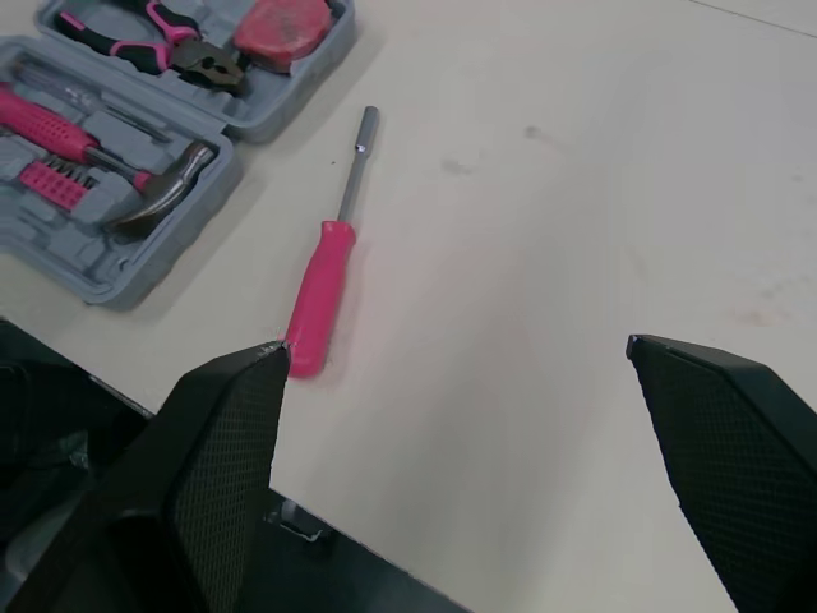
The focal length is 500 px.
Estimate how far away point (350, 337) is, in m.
0.27
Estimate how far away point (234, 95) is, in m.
0.32
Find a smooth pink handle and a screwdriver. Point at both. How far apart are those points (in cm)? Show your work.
Smooth pink handle: at (27, 118), depth: about 31.1 cm
Screwdriver: at (308, 337), depth: about 25.5 cm
Gap in the image plane: about 23.2 cm
Depth gap = 31.1 - 25.5 = 5.6 cm
Straight-line distance = sqrt(gap in the image plane^2 + depth gap^2) = sqrt(23.2^2 + 5.6^2) = 23.9 cm
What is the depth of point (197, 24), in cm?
33.9
